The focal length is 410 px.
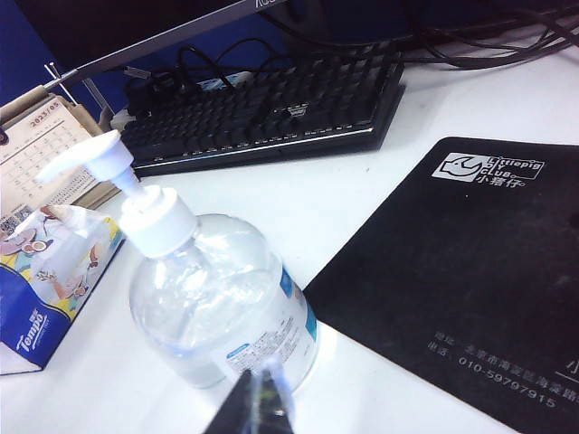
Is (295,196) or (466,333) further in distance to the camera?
(295,196)

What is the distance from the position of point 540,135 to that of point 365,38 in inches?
12.17

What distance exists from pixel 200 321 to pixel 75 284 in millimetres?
237

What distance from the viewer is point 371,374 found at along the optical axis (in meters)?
0.226

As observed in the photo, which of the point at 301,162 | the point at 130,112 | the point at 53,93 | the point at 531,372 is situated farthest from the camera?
the point at 130,112

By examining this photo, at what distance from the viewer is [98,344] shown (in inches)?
13.09

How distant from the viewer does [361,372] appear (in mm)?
230

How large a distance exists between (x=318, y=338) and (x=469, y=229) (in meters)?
0.125

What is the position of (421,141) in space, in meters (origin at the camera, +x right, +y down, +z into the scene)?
(0.116, -0.068, 0.380)

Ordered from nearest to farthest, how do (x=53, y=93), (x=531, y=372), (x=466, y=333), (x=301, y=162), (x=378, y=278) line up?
(x=531, y=372), (x=466, y=333), (x=378, y=278), (x=301, y=162), (x=53, y=93)

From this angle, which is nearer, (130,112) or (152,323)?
(152,323)

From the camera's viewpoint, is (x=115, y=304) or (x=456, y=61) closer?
(x=115, y=304)

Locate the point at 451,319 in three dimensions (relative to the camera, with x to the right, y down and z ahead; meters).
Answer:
(0.088, 0.058, 0.232)

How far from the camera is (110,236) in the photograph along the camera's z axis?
1.343 ft

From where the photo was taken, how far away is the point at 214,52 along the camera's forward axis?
665mm

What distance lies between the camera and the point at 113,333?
336 millimetres

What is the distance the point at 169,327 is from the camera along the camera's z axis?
7.69 inches

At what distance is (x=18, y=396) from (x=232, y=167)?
29.5 cm

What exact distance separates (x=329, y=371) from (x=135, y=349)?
0.159 meters

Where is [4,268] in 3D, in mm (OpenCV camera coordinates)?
(-243, 44, 345)

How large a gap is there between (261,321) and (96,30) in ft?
1.542

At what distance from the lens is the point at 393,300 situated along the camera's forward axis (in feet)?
0.839

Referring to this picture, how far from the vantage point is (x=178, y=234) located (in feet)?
0.624
